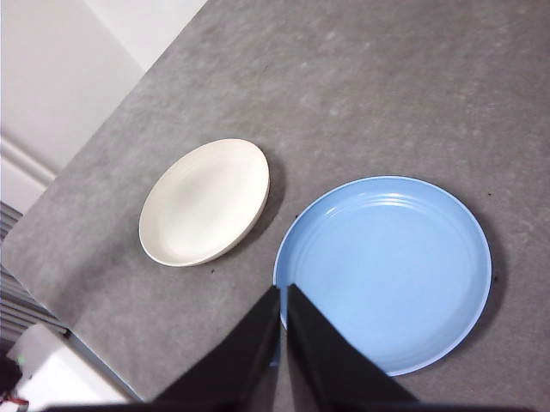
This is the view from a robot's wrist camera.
[request] What left-right shift would put the TCP in line with the blue plate at column 388, row 255? Roughly is fine. Reply in plain English.
[reply] The horizontal offset in the image from the tool tip to the blue plate at column 388, row 255 is 104 mm right.
[request] How much further along its pointing direction must the tool tip go to reach the level of the blue plate at column 388, row 255? Roughly is fine. Reply in plain English.
[reply] The axial distance from the jaws to the blue plate at column 388, row 255 is 232 mm.
[request] whats the distance to the white plate at column 204, row 203 from the gripper fingers
Roughly is fine. Reply in plain English.
[reply] From the fingertips, the distance to the white plate at column 204, row 203 comes to 430 mm.
